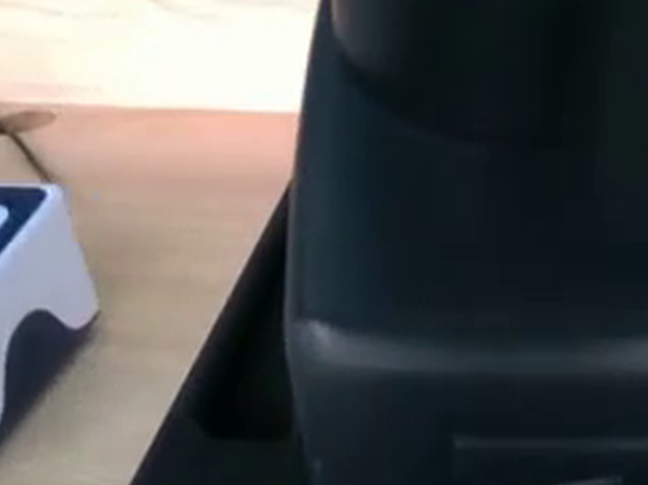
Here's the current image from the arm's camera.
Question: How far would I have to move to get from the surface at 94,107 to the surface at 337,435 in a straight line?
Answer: 67.1 cm

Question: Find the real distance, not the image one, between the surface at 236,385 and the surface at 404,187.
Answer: 3.5 cm

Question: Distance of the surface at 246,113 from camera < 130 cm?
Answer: yes

